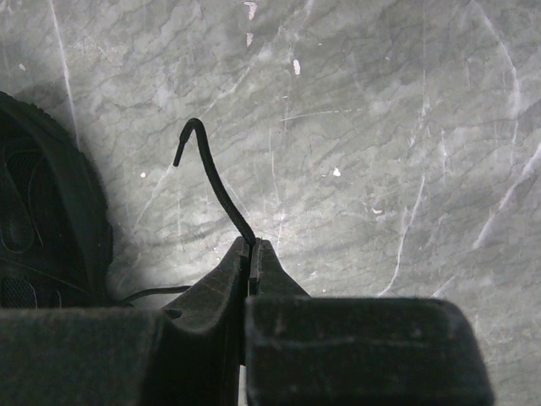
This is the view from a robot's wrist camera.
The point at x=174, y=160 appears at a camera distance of 10 inches.
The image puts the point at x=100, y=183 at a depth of 11 inches.
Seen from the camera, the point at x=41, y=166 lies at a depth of 9 inches.
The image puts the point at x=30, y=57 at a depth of 10 inches.
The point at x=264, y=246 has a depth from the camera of 5 inches.
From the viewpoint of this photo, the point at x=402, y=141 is 8 inches away.
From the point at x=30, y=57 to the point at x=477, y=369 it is 12 inches.
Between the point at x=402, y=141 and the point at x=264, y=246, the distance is 5 inches.
